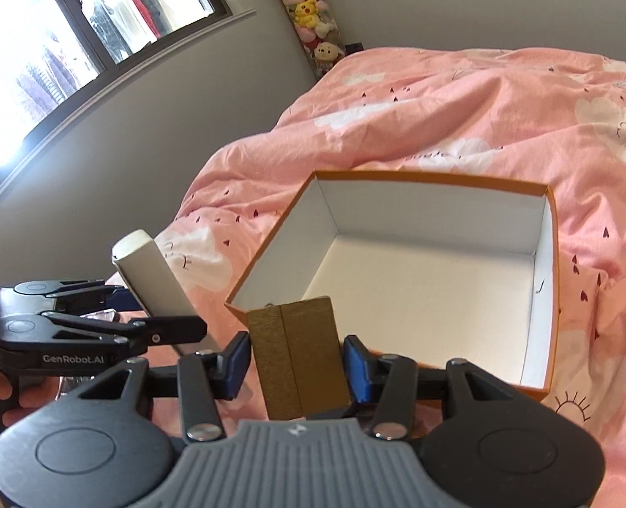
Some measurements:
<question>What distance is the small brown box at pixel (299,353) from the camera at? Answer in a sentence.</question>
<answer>Seen from the camera, the small brown box at pixel (299,353) lies at a depth of 136 millimeters.</answer>
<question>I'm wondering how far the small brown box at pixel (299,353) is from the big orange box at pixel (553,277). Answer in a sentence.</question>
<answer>In the real scene, the big orange box at pixel (553,277) and the small brown box at pixel (299,353) are separated by 213 millimeters, point to point.</answer>
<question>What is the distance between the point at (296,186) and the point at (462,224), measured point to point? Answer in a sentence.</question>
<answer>The distance separating the point at (296,186) and the point at (462,224) is roughly 320 millimeters.</answer>
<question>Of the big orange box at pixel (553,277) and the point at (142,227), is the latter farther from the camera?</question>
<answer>yes</answer>
